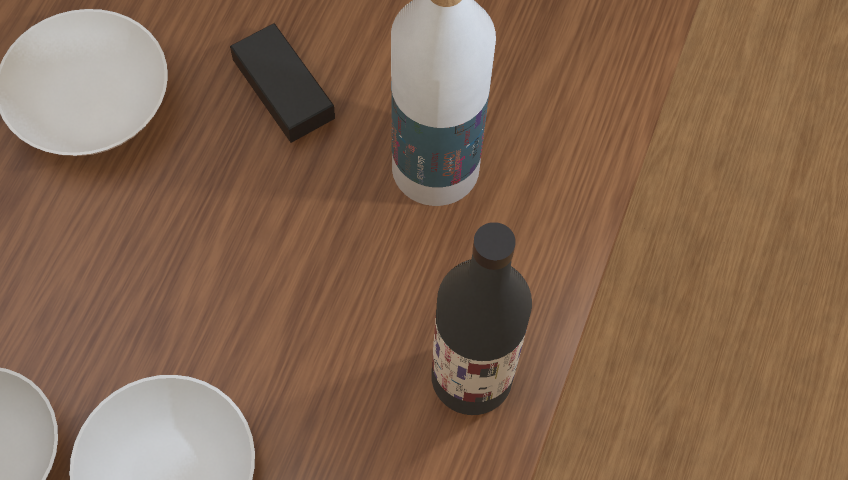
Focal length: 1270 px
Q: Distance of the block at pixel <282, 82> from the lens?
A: about 1.28 m
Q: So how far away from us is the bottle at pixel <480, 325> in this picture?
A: about 0.98 m
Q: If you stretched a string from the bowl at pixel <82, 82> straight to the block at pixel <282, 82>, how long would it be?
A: about 0.21 m
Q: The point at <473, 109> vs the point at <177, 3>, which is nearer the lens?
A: the point at <473, 109>
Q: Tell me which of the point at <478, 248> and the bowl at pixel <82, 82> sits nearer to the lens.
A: the point at <478, 248>
